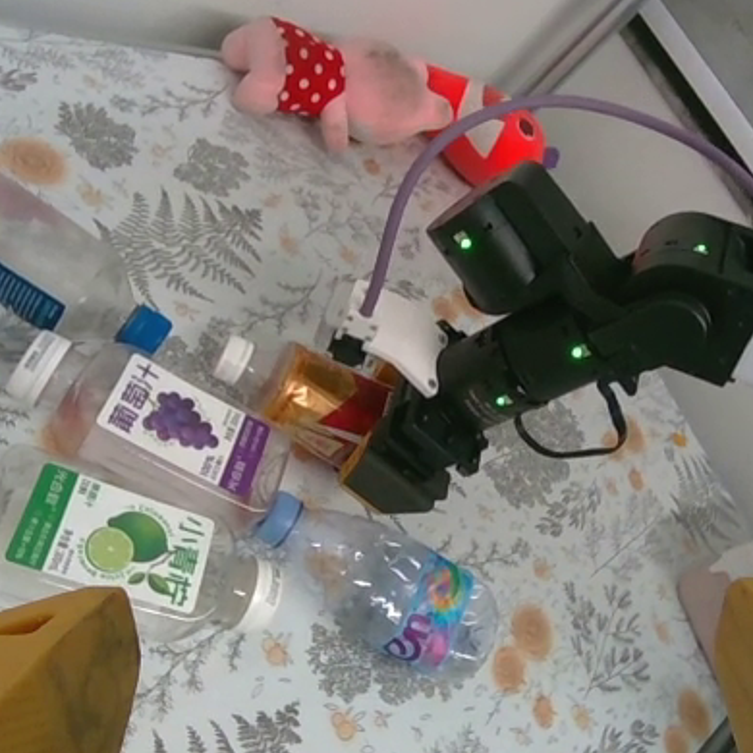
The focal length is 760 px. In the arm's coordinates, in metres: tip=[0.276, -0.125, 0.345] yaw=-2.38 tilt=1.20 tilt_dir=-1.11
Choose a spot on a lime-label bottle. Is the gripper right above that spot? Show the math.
Lime-label bottle: at (112, 553)
Where the gripper would land: below the picture
Gap right in the picture ≈ 0.028 m
Gap up in the picture ≈ 0.115 m
Picture right, in the arm's axes = (cos(yaw), sin(yaw)) = (cos(-2.38), sin(-2.38)) = (-0.724, -0.690)
Picture up, in the arm's axes = (-sin(yaw), cos(yaw)) = (0.690, -0.724)
Move = gap right × picture right + gap up × picture up = 0.028 × (-0.724, -0.690) + 0.115 × (0.690, -0.724) = (0.059, -0.103) m
Goal = tip + move = (0.276, -0.125) + (0.059, -0.103) = (0.335, -0.228) m
Distance to move = √(0.059² + (-0.103)²) = 0.119 m
Lined up (within 0.02 m)? 0.119 ≥ 0.02, so no
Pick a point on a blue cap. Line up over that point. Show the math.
Blue cap: at (278, 520)
Where the gripper would land: below the picture
Gap right in the picture ≈ 0.119 m
Gap up in the picture ≈ 0.158 m
Picture right, in the arm's axes = (cos(yaw), sin(yaw)) = (cos(-2.38), sin(-2.38)) = (-0.724, -0.690)
Picture up, in the arm's axes = (-sin(yaw), cos(yaw)) = (0.690, -0.724)
Move = gap right × picture right + gap up × picture up = 0.119 × (-0.724, -0.690) + 0.158 × (0.690, -0.724) = (0.023, -0.197) m
Goal = tip + move = (0.276, -0.125) + (0.023, -0.197) = (0.299, -0.322) m
Distance to move = √(0.023² + (-0.197)²) = 0.198 m
Already lined up (within 0.02 m)? 0.198 ≥ 0.02, so no
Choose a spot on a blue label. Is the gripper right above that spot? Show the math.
Blue label: at (12, 286)
Where the gripper would land: below the picture
Gap right in the picture ≈ -0.057 m
Gap up in the picture ≈ 0.250 m
Picture right, in the arm's axes = (cos(yaw), sin(yaw)) = (cos(-2.38), sin(-2.38)) = (-0.724, -0.690)
Picture up, in the arm's axes = (-sin(yaw), cos(yaw)) = (0.690, -0.724)
Move = gap right × picture right + gap up × picture up = -0.057 × (-0.724, -0.690) + 0.250 × (0.690, -0.724) = (0.214, -0.142) m
Goal = tip + move = (0.276, -0.125) + (0.214, -0.142) = (0.490, -0.267) m
Distance to move = √(0.214² + (-0.142)²) = 0.257 m
Lined up (within 0.02 m)? 0.257 ≥ 0.02, so no
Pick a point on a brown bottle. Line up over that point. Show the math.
Brown bottle: at (307, 390)
Where the gripper would land: below the picture
Gap right in the picture ≈ 0.121 m
Gap up in the picture ≈ 0.240 m
Picture right, in the arm's axes = (cos(yaw), sin(yaw)) = (cos(-2.38), sin(-2.38)) = (-0.724, -0.690)
Picture up, in the arm's axes = (-sin(yaw), cos(yaw)) = (0.690, -0.724)
Move = gap right × picture right + gap up × picture up = 0.121 × (-0.724, -0.690) + 0.240 × (0.690, -0.724) = (0.078, -0.257) m
Goal = tip + move = (0.276, -0.125) + (0.078, -0.257) = (0.354, -0.382) m
Distance to move = √(0.078² + (-0.257)²) = 0.269 m
Already lined up (within 0.02 m)? 0.269 ≥ 0.02, so no
